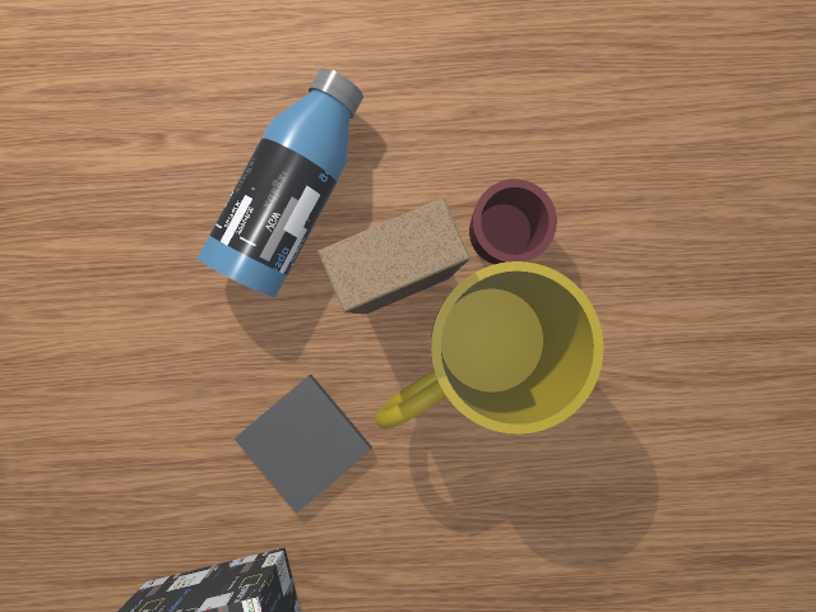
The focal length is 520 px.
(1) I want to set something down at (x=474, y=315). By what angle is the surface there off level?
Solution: about 0 degrees
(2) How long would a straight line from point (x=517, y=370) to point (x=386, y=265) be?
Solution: about 146 millimeters
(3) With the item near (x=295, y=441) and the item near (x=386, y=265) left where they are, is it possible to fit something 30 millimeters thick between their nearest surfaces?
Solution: yes
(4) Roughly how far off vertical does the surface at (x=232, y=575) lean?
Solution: about 0 degrees
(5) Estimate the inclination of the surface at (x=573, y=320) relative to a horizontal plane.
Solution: about 87 degrees
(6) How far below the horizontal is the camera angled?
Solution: about 89 degrees
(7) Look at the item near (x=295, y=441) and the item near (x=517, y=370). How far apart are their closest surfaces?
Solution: about 32 millimeters
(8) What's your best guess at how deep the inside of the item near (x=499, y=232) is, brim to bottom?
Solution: about 35 millimeters
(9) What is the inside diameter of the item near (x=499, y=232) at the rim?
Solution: about 39 millimeters
